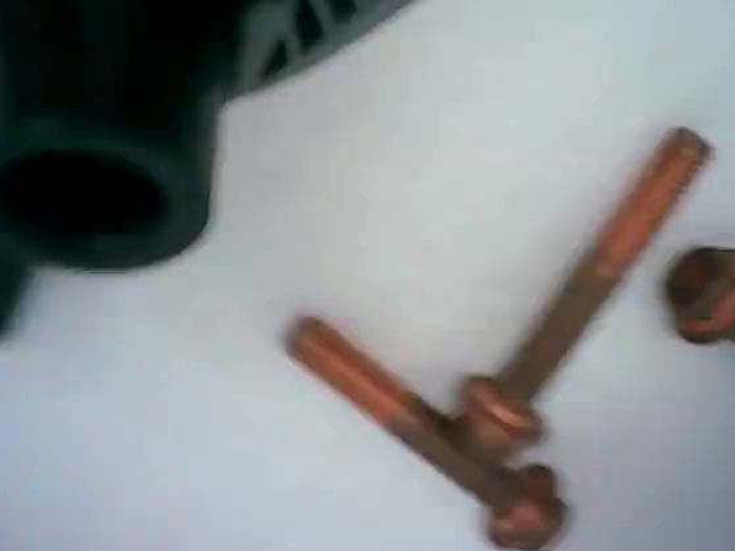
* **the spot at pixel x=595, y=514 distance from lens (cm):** 19.0
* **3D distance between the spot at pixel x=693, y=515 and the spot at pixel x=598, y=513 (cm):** 3.1
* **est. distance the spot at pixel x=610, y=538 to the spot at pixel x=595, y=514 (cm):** 0.8
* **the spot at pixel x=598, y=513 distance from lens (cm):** 19.0
